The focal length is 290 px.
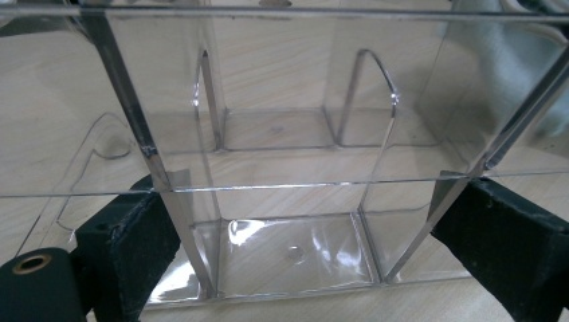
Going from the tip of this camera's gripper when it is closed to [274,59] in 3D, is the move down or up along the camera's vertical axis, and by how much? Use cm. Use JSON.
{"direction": "up", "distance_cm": 10.9}

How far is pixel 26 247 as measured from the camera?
14.9cm

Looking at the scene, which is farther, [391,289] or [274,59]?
[274,59]

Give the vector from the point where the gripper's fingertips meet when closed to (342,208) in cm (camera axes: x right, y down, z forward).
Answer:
(2.5, 2.1, 6.1)

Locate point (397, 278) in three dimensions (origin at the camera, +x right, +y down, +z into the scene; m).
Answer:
(0.057, 0.059, 0.145)

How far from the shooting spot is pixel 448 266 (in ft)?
0.493

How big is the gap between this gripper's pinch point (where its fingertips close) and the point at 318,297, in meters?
0.062

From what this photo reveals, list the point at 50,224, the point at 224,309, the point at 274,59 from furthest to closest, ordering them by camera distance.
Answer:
the point at 274,59
the point at 50,224
the point at 224,309

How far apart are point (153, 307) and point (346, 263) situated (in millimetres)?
92

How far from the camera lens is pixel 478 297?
0.140 metres

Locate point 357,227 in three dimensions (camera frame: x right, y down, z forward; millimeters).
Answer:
(42, 38, 165)

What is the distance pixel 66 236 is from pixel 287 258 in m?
0.119

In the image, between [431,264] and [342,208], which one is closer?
[431,264]

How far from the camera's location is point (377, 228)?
16.5 cm

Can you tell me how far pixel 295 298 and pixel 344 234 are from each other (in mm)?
45

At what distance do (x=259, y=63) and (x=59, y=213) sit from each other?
202 millimetres

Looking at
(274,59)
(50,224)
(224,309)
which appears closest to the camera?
(224,309)

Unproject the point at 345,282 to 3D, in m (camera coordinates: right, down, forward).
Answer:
(0.030, 0.059, 0.143)

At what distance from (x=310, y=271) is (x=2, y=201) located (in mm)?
182

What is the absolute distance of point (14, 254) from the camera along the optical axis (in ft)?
0.481

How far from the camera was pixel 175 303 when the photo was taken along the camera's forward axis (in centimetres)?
12.7

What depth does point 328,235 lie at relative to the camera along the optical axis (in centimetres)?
16.1

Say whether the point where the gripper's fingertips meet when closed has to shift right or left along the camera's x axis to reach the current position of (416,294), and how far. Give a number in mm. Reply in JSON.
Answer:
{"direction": "right", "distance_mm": 54}

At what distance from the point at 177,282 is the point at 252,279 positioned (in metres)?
0.035

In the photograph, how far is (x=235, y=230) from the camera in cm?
16.1

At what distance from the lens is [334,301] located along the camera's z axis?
0.136 meters

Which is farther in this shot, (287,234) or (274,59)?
(274,59)
